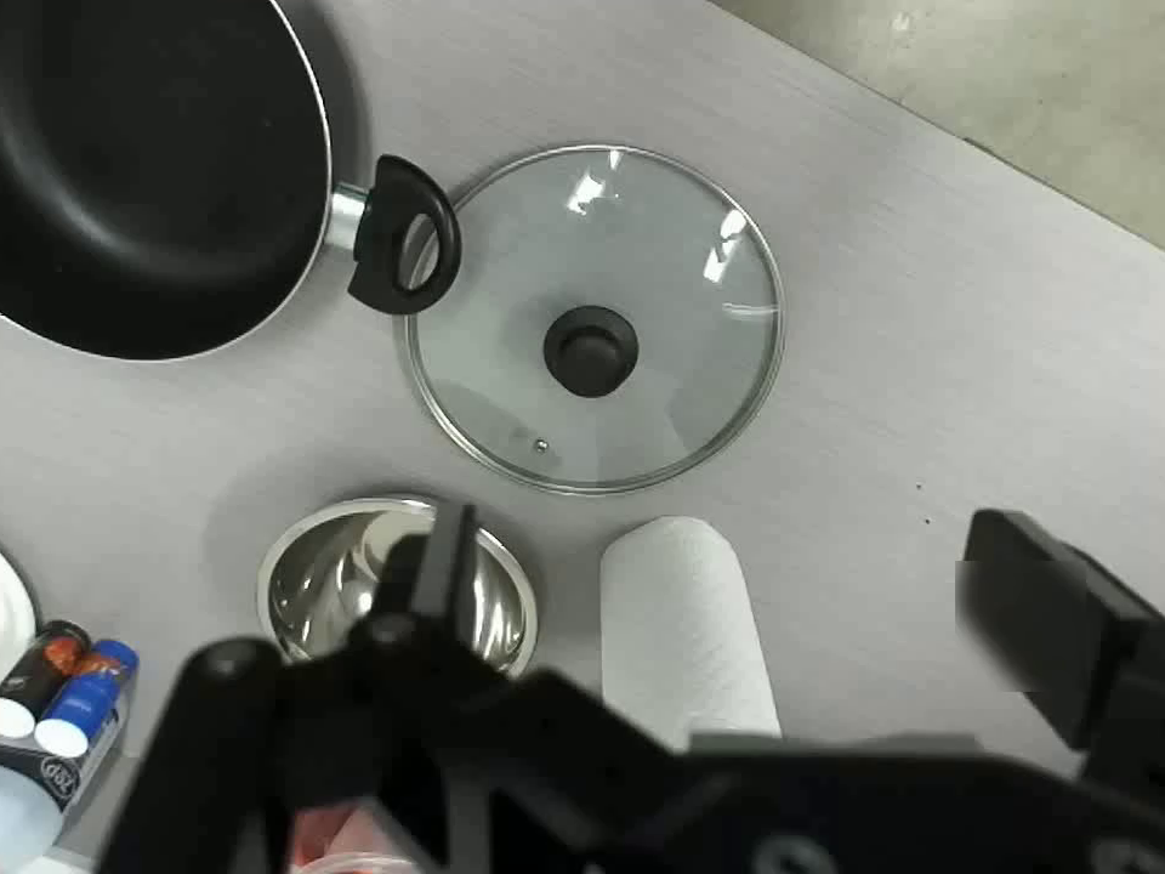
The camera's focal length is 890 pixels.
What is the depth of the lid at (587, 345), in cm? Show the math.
Physical size ≈ 24.7 cm
Edge pixels: (525, 484), (672, 159)
Apparent size = √((672 − 525)² + (484 − 159)²) = 357 px
Distance from the camera = focal length × physical size / apparent size = 890 × 24.7 / 357 = 61.6 cm
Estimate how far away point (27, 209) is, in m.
0.54
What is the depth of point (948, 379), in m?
0.59
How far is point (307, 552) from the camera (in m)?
0.68
